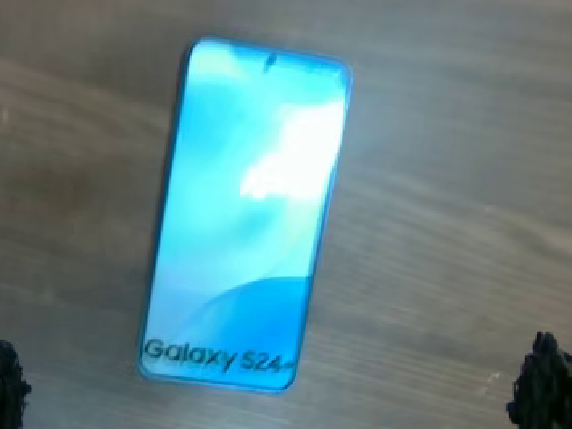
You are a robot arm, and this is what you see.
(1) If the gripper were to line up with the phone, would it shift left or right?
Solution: Looks like left.
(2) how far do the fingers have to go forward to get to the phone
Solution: About 144mm along the axis.
